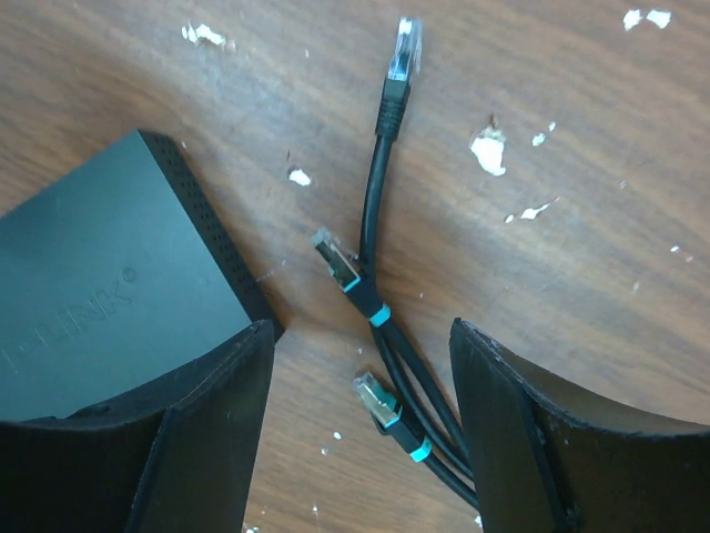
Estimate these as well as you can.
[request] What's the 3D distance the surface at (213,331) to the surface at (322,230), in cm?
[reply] 6.1 centimeters.
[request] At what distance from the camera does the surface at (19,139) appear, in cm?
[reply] 19.2 centimeters.
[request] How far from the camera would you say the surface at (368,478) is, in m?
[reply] 0.211 meters.
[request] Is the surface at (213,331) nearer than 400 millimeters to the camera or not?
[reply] Yes.
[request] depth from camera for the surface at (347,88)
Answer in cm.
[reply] 17.8 centimeters.
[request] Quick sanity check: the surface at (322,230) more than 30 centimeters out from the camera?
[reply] No.
